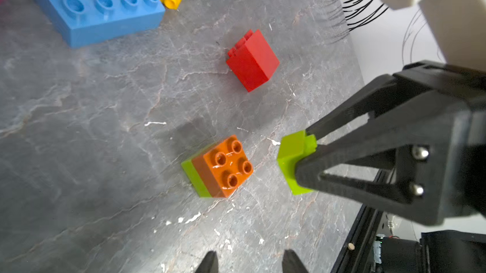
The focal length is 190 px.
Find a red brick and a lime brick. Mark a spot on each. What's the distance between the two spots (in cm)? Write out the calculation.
Red brick: at (253, 61), depth ≈ 18.5 cm
Lime brick: at (291, 159), depth ≈ 13.0 cm
Offset across the image ≈ 8.9 cm
Depth offset = 18.5 − 13.0 = 5.5 cm
Distance = √(offset across the image² + depth offset²) = √(8.9² + 5.5²) = 10.5 cm
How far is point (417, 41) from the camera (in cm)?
45.4
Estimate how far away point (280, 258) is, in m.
0.21
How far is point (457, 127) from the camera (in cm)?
8.1
